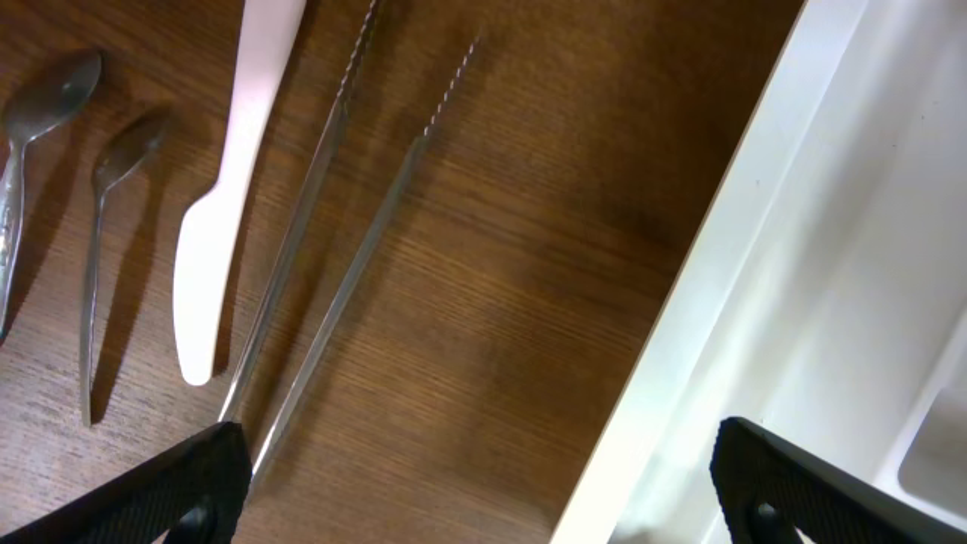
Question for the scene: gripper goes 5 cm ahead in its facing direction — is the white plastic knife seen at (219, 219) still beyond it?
Yes

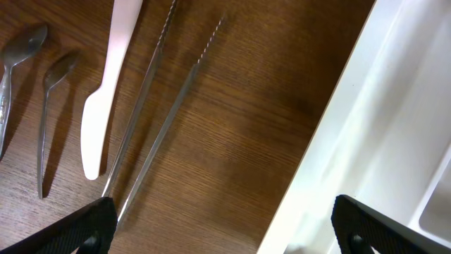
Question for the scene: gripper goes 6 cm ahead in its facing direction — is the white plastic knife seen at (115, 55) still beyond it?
Yes

